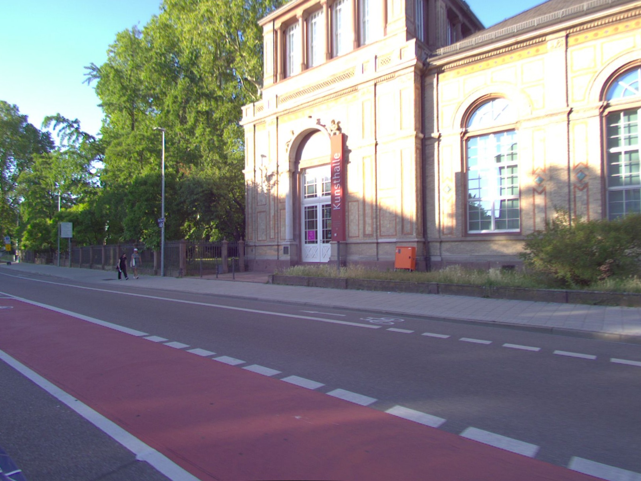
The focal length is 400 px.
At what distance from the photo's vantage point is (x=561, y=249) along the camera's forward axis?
1135 centimetres

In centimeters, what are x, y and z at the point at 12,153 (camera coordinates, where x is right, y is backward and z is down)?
(-5650, -7006, -1553)

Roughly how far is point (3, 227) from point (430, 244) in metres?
80.9

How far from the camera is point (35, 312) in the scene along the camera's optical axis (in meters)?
10.3

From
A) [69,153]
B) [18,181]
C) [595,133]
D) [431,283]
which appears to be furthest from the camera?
[18,181]

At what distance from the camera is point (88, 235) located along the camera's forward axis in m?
41.4

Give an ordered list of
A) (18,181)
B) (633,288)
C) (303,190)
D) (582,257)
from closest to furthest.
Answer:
(633,288)
(582,257)
(303,190)
(18,181)

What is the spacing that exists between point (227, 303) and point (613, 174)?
14.6m

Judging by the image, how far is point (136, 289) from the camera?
18.1 metres

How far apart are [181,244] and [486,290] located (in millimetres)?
19567

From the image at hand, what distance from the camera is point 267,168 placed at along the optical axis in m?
24.4

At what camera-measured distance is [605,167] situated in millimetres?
15195

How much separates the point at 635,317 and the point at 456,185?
1040 cm

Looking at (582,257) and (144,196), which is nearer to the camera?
(582,257)

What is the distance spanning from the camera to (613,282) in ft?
34.3

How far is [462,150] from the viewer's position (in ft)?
59.4

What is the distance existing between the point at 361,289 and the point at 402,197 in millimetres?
6234

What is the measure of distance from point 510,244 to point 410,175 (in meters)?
5.02

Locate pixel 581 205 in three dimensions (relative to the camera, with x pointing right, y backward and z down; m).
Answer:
(9.68, -15.47, -1.27)

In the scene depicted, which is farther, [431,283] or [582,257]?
[431,283]

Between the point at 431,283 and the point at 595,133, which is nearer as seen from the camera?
the point at 431,283

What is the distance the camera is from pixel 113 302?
12.8 meters

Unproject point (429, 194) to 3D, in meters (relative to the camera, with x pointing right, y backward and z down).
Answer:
(4.99, -18.69, -2.07)
